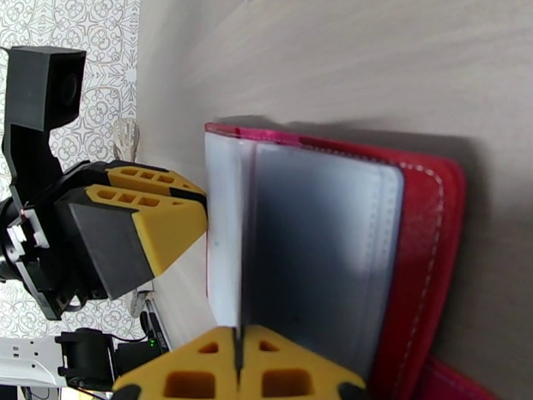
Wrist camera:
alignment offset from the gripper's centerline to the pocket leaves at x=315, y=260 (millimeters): right: 16, up: 21
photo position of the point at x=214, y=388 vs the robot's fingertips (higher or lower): lower
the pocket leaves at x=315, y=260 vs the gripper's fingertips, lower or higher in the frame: higher
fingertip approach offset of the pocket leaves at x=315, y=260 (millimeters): 12
